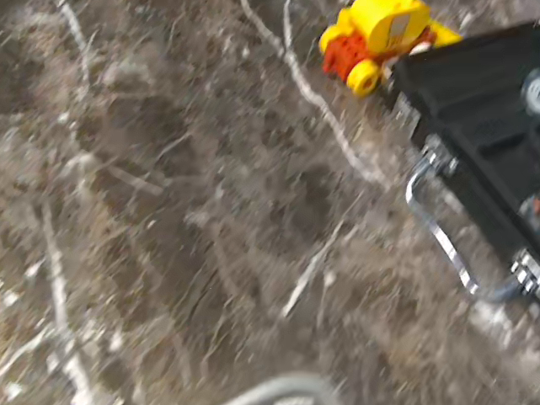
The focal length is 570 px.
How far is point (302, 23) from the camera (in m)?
0.54
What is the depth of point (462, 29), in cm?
57.3
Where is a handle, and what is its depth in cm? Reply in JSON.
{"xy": [434, 162], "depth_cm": 42.2}
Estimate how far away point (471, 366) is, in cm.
36.1
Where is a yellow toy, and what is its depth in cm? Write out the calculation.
Location: (383, 29)
Opposite edges: (324, 68), (427, 7)
Span in the image = √((427 − 324)² + (68 − 7)²) = 120 px
Real span ≈ 9.8 cm
Depth = focal length × real span ÷ span in the image = 570 × 9.8 ÷ 120 = 46.5 cm
